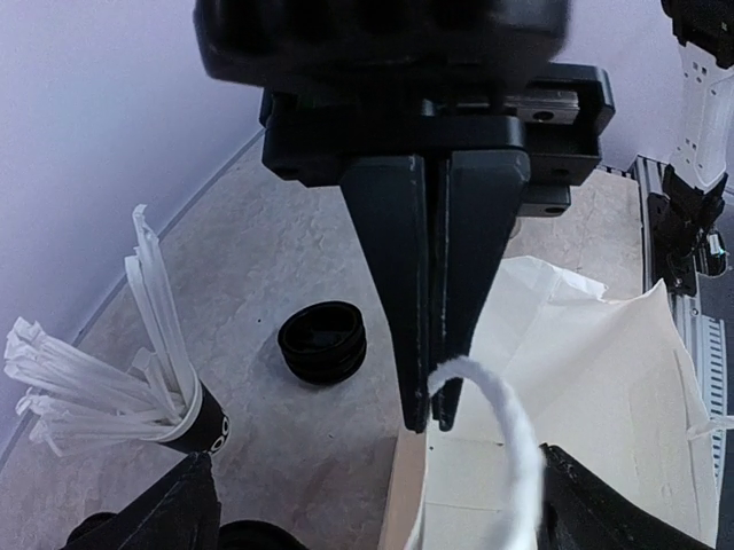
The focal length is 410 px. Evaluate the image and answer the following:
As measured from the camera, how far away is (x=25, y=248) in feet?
1.35

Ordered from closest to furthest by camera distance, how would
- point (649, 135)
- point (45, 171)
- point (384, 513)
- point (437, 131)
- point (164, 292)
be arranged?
point (437, 131)
point (164, 292)
point (384, 513)
point (45, 171)
point (649, 135)

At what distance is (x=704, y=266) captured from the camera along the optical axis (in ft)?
1.47

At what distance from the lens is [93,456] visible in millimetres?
382

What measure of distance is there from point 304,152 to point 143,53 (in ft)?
1.96

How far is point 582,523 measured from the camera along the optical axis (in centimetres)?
6.6

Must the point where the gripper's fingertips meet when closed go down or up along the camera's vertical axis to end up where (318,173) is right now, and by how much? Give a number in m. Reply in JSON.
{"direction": "up", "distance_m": 0.079}

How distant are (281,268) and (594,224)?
0.45 m

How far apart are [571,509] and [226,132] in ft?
2.61

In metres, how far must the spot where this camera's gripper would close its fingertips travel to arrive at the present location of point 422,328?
0.04

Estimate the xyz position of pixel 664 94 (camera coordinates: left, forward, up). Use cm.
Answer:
(-50.4, 51.2, 30.9)

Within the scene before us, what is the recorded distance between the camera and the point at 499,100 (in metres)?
0.09

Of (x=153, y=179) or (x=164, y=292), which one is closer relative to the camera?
(x=164, y=292)

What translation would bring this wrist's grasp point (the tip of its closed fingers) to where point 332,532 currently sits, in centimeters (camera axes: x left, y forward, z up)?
(3.5, 23.1, -18.8)

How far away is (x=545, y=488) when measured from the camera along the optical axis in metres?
0.09

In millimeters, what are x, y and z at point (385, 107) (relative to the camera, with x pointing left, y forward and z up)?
(-4, 92, 41)

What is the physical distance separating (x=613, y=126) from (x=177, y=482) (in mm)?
784

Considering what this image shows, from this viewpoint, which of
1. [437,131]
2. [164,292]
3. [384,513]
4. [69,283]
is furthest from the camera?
[69,283]

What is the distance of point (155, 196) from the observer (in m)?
0.61

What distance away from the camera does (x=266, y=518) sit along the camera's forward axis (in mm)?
337

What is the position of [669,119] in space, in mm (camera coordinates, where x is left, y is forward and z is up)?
(-531, 540, 276)

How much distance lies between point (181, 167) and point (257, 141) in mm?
167

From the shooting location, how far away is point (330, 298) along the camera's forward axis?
0.49 m

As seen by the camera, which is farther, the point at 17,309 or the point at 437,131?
the point at 17,309

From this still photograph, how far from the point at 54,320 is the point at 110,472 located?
10.17 inches

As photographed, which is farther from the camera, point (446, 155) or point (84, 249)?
point (84, 249)

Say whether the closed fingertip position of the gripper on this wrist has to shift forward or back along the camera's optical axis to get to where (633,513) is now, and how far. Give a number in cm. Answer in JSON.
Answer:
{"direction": "back", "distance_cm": 3.8}
